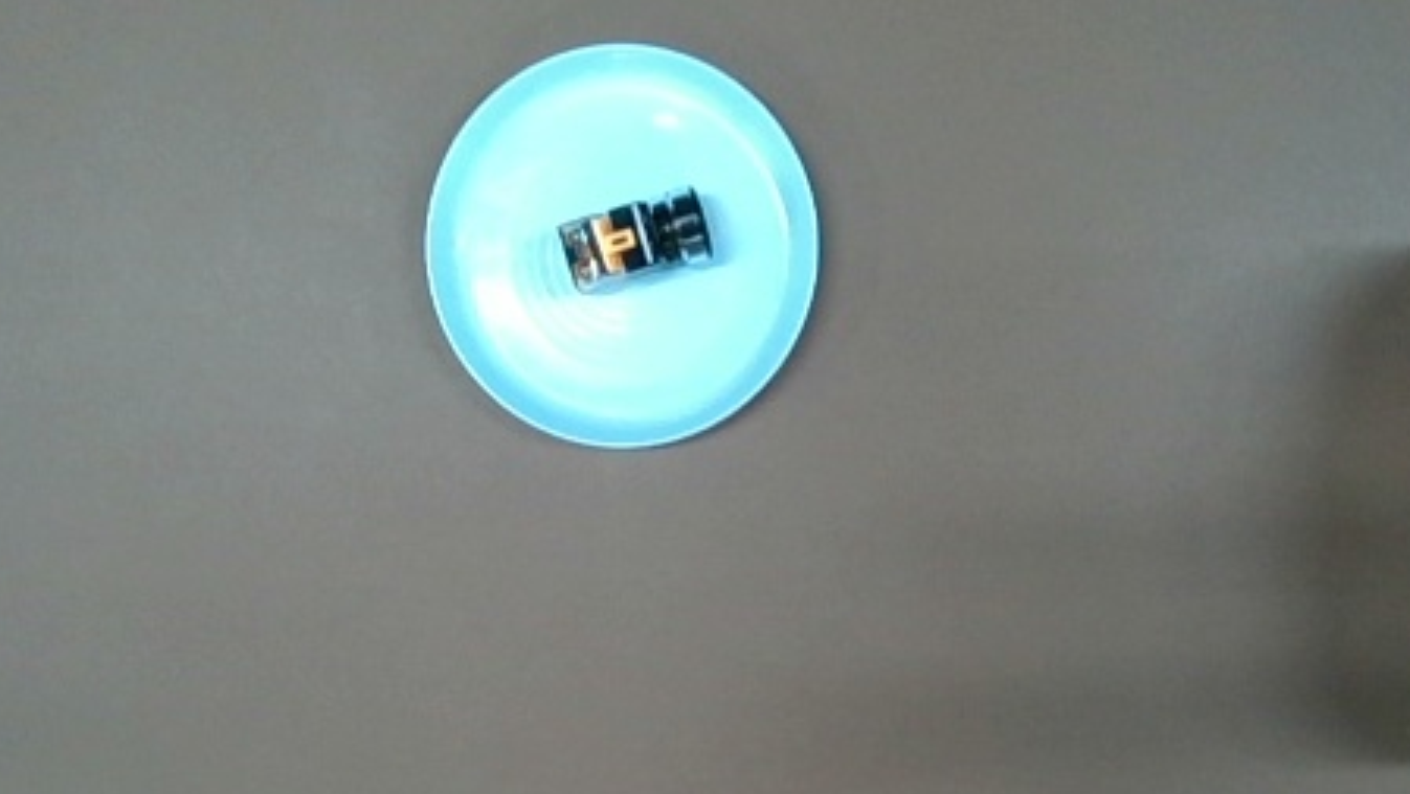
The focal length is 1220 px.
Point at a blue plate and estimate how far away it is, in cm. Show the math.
Pixel: (645, 362)
Edges: (482, 385), (762, 105)
Span in the image = √((762 − 482)² + (385 − 105)²) = 396 px
Real span ≈ 18.6 cm
Depth = focal length × real span ÷ span in the image = 1220 × 18.6 ÷ 396 = 57.3 cm
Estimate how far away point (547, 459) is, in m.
0.60
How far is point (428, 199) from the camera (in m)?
0.59
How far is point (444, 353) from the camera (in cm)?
59.9
